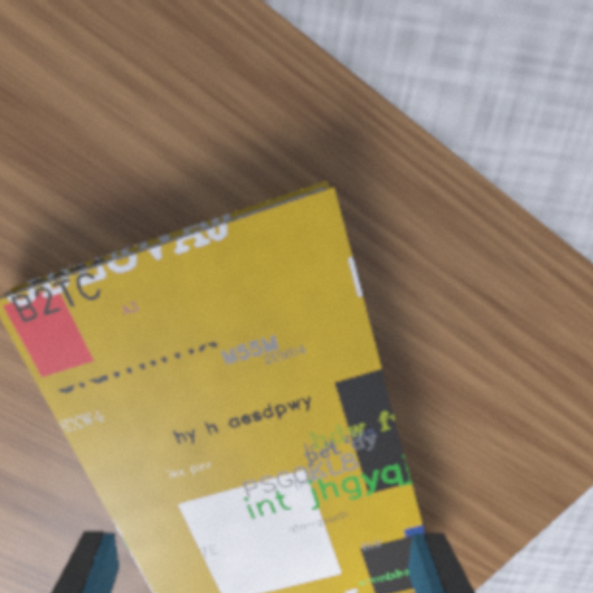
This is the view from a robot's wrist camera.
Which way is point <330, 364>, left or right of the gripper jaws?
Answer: Right
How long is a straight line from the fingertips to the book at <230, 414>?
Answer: 105 mm
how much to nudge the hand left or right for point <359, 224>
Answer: 35 mm to the right
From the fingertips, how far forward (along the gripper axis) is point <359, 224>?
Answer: 123 mm
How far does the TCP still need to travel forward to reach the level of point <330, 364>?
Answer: 102 mm
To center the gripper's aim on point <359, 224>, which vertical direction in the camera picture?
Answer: Up
